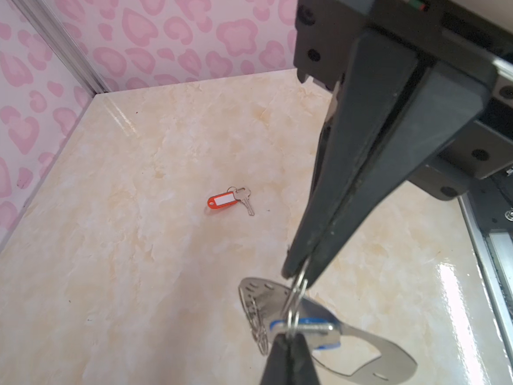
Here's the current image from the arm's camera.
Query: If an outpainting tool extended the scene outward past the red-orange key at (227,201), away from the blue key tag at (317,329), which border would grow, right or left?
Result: left
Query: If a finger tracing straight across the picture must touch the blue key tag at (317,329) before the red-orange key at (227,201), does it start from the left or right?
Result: right
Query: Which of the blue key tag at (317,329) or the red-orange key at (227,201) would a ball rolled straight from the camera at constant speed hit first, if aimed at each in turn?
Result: the blue key tag
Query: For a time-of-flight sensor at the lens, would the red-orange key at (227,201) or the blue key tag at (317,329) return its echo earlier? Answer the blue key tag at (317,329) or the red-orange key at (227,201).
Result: the blue key tag
